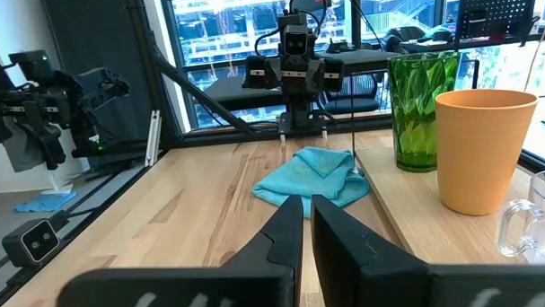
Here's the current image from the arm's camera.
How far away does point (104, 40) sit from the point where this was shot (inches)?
Depth: 118.5 inches.
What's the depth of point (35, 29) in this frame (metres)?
Roughly 2.694 metres from the viewpoint.
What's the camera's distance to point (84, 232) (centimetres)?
Depth: 46.2 centimetres.
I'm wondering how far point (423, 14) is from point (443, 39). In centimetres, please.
Just about 146.8 centimetres.
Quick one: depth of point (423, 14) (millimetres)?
I'd estimate 3455 millimetres.
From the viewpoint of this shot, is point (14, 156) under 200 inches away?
yes
